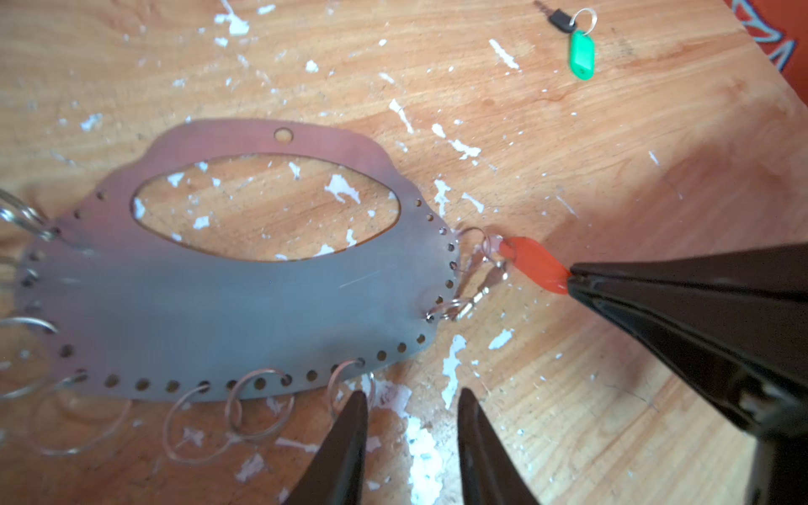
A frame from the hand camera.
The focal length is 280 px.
### How far forward of the tool tip is the green tag seen at x=582, y=44, along the tool axis?
[A] 215 mm
[B] 122 mm
[C] 379 mm
[A] 215 mm

### Give the lateral move that would center the gripper on the green tag seen at x=582, y=44.
[A] right: 143 mm
[B] left: 143 mm
[A] right: 143 mm

### Is the orange-tagged key seen at x=531, y=258 left or right of the gripper, and by how much?
[A] right: 64 mm
[B] left: 64 mm
[A] right: 64 mm

### Along the direction of approach, how far does the orange-tagged key seen at x=531, y=258 lie ahead of the tips?
[A] 285 mm
[B] 66 mm
[C] 32 mm
[D] 137 mm
[B] 66 mm

